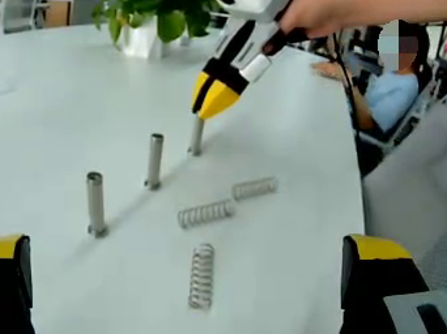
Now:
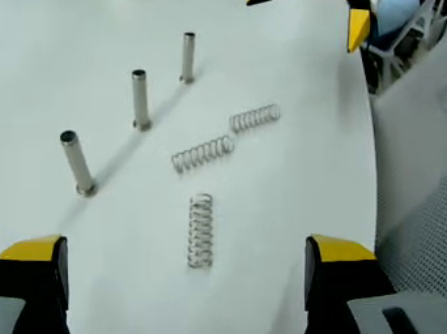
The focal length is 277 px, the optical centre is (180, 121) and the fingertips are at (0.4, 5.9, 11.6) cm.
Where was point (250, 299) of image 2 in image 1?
out of view
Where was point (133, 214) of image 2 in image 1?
[141, 257]
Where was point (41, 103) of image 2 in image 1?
[58, 151]
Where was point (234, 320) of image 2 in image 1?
out of view
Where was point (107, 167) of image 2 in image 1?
[118, 216]
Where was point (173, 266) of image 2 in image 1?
[175, 306]
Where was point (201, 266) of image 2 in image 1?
[201, 307]
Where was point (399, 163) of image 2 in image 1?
[385, 231]
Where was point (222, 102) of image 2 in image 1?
[226, 173]
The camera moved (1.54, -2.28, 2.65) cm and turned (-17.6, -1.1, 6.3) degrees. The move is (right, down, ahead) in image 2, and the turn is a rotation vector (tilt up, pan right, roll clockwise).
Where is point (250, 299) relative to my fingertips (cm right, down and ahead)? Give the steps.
Match in image 1: out of view, so can't triangulate
Depth by eye ≈ 14.5 cm
Right of the camera ≈ 4.4 cm
Down from the camera ≈ 11.3 cm
From the fingertips = (right, down, depth) - fingertips = (4.4, 11.3, 14.5) - (0.4, 5.9, 11.6) = (4.0, 5.4, 2.9) cm
Between the fingers? no
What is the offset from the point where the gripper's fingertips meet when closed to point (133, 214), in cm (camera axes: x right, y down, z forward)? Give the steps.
Match in image 1: (141, 257)
Lens distortion: too large to triangulate
Depth by eye ≈ 18.8 cm
Right of the camera ≈ -3.3 cm
Down from the camera ≈ 6.7 cm
From the fingertips = (right, down, depth) - fingertips = (-3.3, 6.7, 18.8) - (0.4, 5.9, 11.6) = (-3.7, 0.8, 7.2) cm
Between the fingers? no
